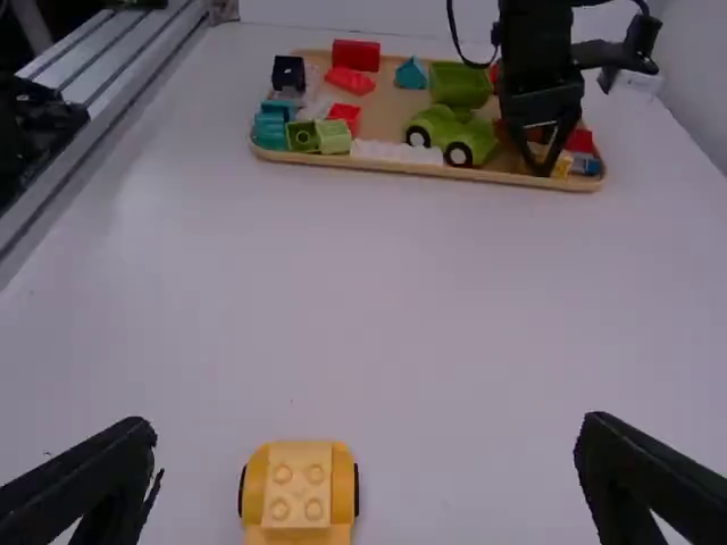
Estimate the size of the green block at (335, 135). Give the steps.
Real size ≈ 3.2 cm
Opposite edges: (319, 137), (351, 135)
Apparent size = √((351 − 319)² + (137 − 135)²) = 32 px
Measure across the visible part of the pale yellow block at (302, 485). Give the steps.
Real size ≈ 3.1 cm
Opposite edges: (266, 484), (331, 486)
Apparent size = √((331 − 266)² + (486 − 484)²) = 65 px
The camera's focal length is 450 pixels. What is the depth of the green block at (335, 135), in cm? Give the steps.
Depth = focal length × real size / apparent size = 450 × 3.2 / 32 = 45.0 cm
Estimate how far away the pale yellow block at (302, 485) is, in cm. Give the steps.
Depth = focal length × real size / apparent size = 450 × 3.1 / 65 = 21.5 cm
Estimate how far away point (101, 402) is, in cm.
27.4
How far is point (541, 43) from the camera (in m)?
0.363
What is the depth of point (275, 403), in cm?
28.1
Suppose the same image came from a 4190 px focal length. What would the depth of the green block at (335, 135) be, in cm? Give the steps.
Depth = focal length × real size / apparent size = 4190 × 3.2 / 32 = 419.0 cm
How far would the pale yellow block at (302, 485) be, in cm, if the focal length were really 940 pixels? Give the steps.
Depth = focal length × real size / apparent size = 940 × 3.1 / 65 = 44.8 cm
